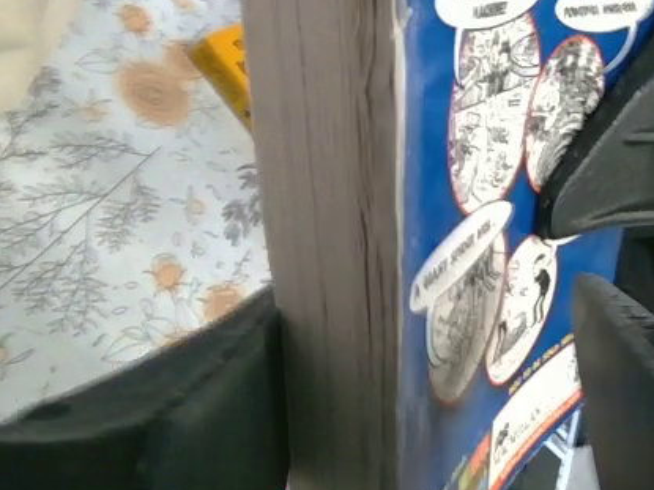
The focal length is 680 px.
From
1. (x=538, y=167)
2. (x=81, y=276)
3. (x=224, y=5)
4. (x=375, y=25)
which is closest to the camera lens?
(x=375, y=25)

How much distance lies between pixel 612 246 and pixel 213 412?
5.93 inches

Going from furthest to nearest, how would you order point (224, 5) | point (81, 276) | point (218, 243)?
point (224, 5), point (218, 243), point (81, 276)

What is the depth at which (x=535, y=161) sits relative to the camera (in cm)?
14.2

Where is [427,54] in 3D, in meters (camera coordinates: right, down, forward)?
(0.015, -0.029, 0.100)

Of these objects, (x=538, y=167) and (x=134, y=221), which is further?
(x=134, y=221)

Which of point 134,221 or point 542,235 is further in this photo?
point 134,221

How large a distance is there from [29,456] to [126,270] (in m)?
0.330

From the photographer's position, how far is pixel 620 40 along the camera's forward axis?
15.2 cm

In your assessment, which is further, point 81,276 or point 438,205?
point 81,276

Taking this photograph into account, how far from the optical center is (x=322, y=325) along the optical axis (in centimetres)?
11.5

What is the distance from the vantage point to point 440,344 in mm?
130

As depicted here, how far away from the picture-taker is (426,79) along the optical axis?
101 millimetres

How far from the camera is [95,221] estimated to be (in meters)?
0.378

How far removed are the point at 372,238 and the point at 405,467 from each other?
0.046m

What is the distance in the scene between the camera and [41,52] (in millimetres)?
360

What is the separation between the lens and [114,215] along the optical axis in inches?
15.19

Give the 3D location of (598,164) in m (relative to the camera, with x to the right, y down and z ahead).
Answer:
(0.065, -0.019, 0.154)

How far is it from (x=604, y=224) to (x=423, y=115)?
3.35 inches

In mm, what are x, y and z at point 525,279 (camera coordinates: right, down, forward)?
(47, 8, 157)

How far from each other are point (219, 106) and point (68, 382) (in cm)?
20.2

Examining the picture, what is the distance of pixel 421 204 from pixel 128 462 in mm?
59

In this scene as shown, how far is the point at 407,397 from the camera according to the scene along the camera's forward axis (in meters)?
0.119
